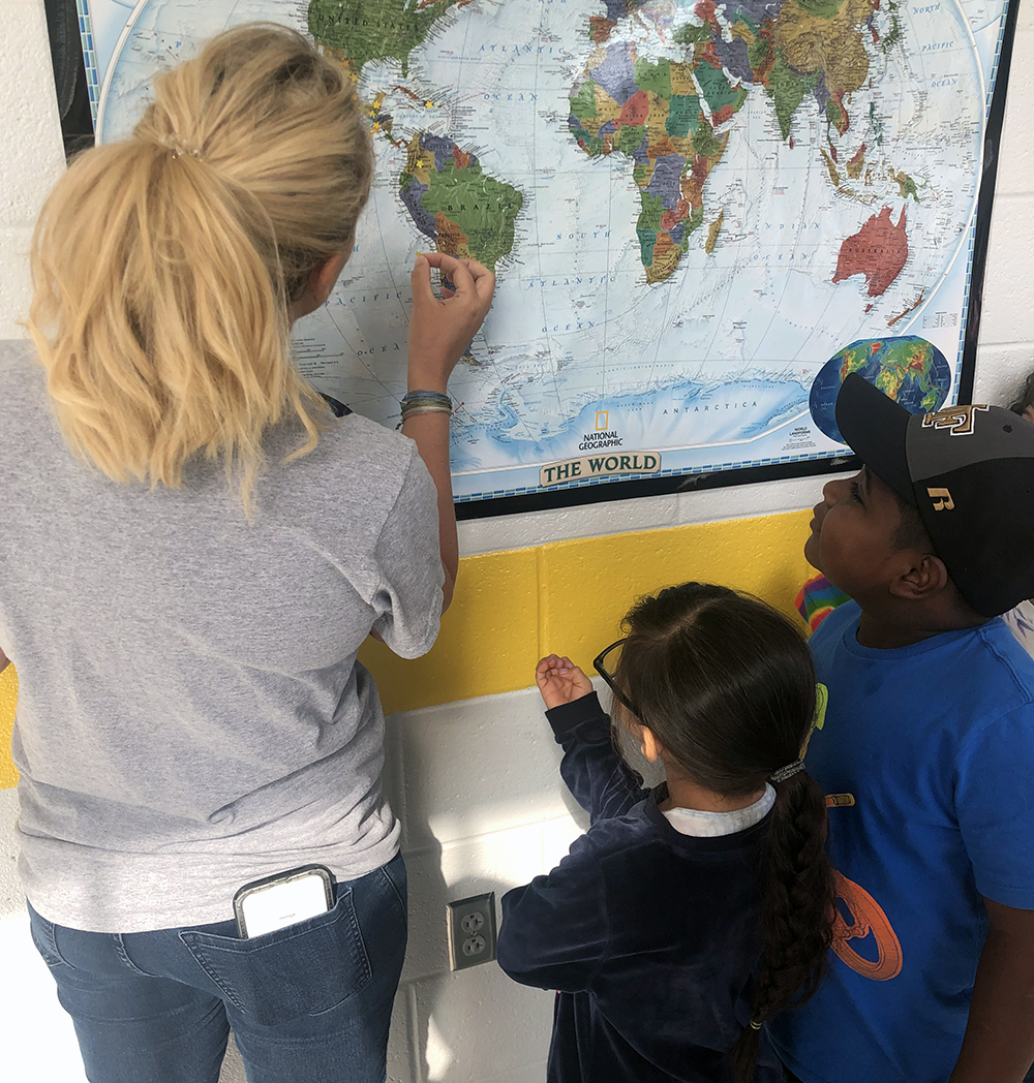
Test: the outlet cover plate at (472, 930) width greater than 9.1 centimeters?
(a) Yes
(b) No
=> b
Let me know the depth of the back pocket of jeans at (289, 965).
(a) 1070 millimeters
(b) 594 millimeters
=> a
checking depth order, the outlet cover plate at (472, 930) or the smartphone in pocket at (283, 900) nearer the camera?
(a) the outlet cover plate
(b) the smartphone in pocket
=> b
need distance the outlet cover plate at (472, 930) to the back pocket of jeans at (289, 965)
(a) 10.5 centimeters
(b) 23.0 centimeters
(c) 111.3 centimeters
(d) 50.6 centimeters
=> d
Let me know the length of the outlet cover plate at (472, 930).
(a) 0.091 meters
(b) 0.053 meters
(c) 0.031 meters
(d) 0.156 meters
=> a
